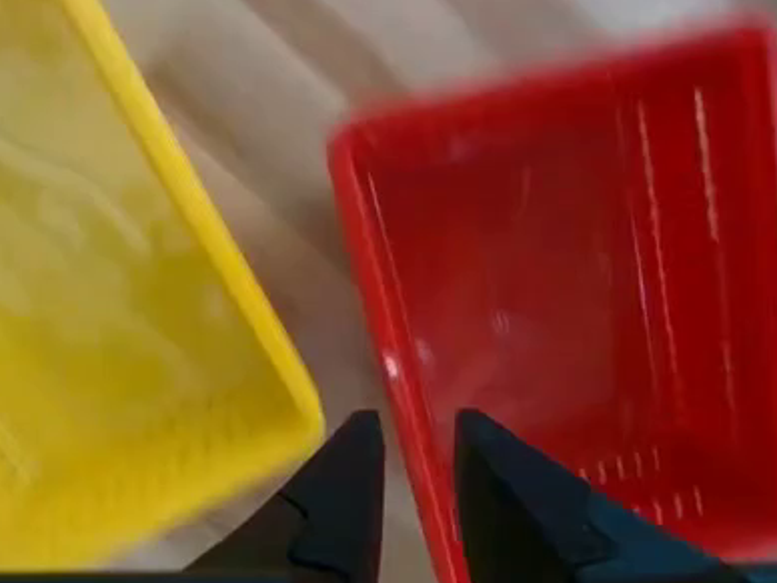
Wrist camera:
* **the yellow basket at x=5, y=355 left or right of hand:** left
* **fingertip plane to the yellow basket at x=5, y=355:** 4.1 in
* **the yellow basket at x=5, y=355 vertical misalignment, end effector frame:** 1.2 in down
